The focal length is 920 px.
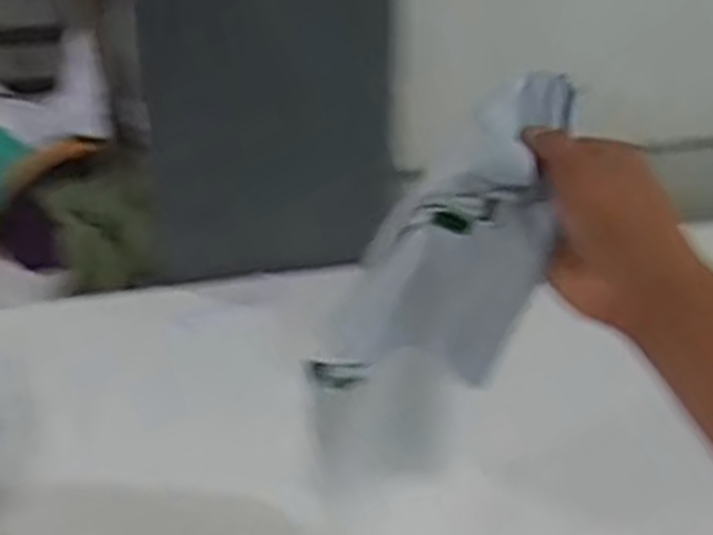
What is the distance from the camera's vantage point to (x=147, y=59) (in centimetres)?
112.8

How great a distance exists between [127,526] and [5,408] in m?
0.273

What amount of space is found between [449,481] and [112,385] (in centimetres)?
49.1

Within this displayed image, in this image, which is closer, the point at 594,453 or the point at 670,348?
the point at 670,348

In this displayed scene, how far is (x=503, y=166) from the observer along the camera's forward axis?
468mm

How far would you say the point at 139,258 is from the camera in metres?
1.318

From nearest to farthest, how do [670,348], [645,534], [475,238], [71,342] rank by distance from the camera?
[670,348] → [475,238] → [645,534] → [71,342]

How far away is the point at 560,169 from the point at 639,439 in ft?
1.277

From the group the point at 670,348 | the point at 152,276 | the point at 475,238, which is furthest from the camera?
the point at 152,276

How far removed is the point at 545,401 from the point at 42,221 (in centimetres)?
89.4

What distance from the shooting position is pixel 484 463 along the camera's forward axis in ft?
2.697

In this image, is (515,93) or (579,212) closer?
(579,212)

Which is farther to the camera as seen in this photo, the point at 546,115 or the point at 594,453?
the point at 594,453

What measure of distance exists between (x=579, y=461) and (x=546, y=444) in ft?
0.102

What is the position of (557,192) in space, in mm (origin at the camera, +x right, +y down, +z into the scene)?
(103, -38, 470)

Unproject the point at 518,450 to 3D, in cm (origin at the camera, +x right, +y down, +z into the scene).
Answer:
(14.5, 16.3, 81.7)

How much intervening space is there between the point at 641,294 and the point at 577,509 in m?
0.421

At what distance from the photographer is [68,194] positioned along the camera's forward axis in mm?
1351

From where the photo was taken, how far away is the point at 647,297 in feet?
1.406

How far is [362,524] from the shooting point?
0.804m

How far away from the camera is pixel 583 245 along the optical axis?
0.454 m

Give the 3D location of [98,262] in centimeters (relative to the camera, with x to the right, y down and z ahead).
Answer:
(-38.4, -0.8, 138.6)

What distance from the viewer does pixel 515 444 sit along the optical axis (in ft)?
2.677
